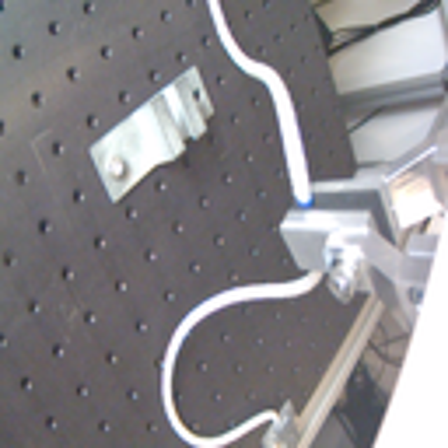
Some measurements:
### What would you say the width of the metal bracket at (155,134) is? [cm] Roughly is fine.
Maybe 3 cm.

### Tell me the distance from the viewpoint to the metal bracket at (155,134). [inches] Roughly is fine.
That's 9 in.

